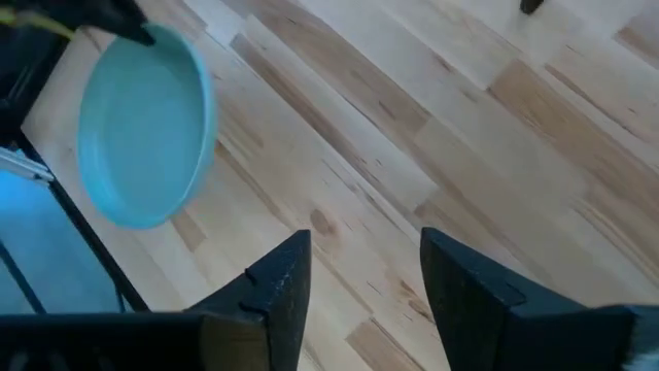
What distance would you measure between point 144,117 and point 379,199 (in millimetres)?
243

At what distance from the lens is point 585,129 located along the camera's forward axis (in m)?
0.276

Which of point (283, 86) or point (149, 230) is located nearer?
point (283, 86)

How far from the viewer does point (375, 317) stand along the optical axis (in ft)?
1.096

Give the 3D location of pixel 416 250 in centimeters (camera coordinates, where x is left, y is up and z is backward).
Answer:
(-7.8, -6.2, -32.0)

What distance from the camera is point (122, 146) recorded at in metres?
0.334

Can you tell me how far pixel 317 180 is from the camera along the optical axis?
0.352m

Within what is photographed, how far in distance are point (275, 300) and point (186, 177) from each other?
26.9 cm

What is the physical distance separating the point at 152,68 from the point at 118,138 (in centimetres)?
8.0

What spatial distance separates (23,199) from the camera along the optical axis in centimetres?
50.3

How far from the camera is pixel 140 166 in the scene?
32.4cm

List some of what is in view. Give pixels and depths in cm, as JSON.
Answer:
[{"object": "green plate", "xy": [144, 130], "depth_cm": 32.4}]

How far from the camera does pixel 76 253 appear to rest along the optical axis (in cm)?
46.7

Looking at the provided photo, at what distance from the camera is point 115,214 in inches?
12.76

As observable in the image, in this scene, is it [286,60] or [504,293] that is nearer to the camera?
[504,293]

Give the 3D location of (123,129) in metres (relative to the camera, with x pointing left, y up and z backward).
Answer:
(0.214, 0.057, -0.333)

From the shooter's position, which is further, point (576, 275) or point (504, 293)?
point (576, 275)

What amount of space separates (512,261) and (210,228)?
1.054 ft
